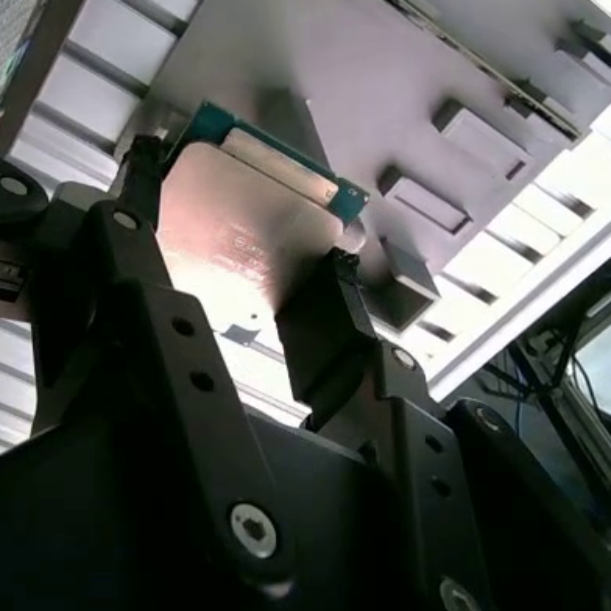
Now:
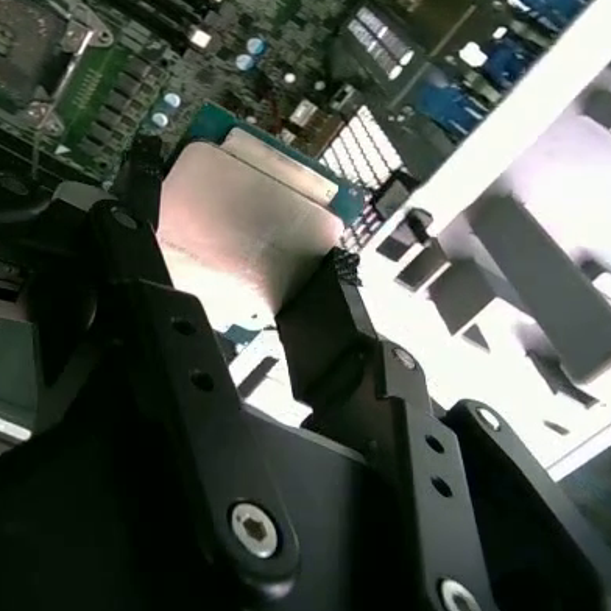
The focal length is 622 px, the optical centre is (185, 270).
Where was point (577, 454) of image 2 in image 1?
hidden
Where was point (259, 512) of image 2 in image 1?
on the gripper
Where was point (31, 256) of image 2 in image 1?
on the gripper
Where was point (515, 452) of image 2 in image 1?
on the gripper
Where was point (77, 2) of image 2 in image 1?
out of view
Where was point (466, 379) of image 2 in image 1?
hidden
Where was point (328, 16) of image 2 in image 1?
out of view
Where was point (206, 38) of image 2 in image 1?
out of view
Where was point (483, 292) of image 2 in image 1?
hidden
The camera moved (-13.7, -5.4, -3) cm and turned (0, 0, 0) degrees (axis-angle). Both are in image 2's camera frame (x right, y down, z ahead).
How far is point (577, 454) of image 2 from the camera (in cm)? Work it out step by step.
In image 1: hidden, so can't triangulate
Estimated depth ≈ 50.1 cm
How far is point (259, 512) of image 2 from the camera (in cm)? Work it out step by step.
In image 1: it moves with the camera, so can't triangulate
Estimated depth ≈ 6.5 cm
